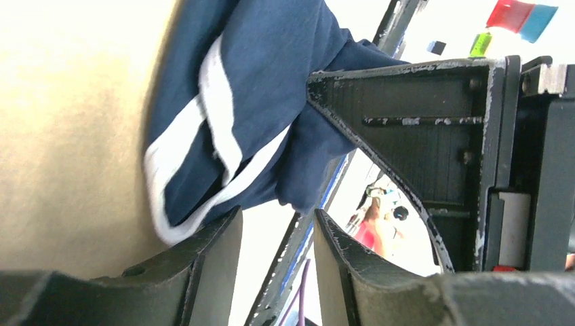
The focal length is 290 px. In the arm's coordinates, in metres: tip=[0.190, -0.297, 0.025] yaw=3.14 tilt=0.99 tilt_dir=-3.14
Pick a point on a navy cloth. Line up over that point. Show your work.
Navy cloth: at (244, 145)
Going straight down, the gripper lands at: (253, 199)
Error right in the image ≈ -0.003 m
Error up in the image ≈ 0.043 m
Image right, in the arm's axes = (cos(yaw), sin(yaw)) = (cos(3.14), sin(3.14)) = (-1.000, 0.002)
Image up, in the arm's axes = (-sin(yaw), cos(yaw)) = (-0.002, -1.000)
Move = error right × image right + error up × image up = -0.003 × (-1.000, 0.002) + 0.043 × (-0.002, -1.000) = (0.003, -0.043) m
Target = tip + move = (0.190, -0.297) + (0.003, -0.043) = (0.193, -0.340) m
Distance to move = √(0.003² + (-0.043)²) = 0.043 m
Lined up to begin with (within 0.02 m)? 0.043 ≥ 0.02, so no
